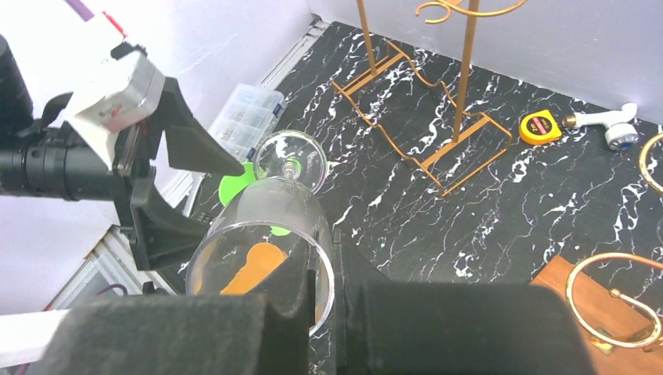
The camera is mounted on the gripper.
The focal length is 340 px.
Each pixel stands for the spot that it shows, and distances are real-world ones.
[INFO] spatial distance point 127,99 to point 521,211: 56.8 cm
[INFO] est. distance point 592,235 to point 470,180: 19.7 cm
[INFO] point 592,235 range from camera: 51.4 cm
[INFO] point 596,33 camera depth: 50.8 cm
